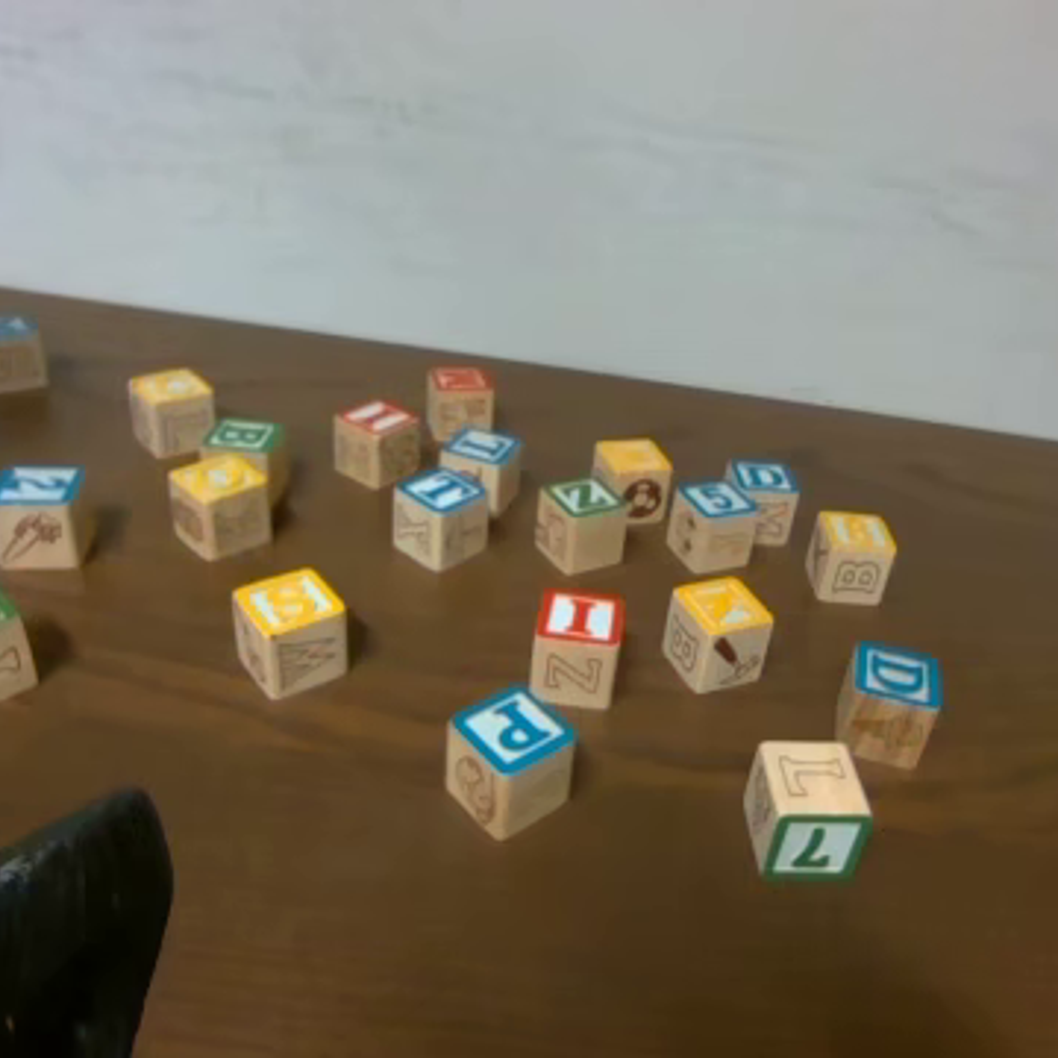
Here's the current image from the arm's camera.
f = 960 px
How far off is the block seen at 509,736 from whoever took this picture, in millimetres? 293 millimetres
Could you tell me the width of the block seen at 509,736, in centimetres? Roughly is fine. 4 centimetres
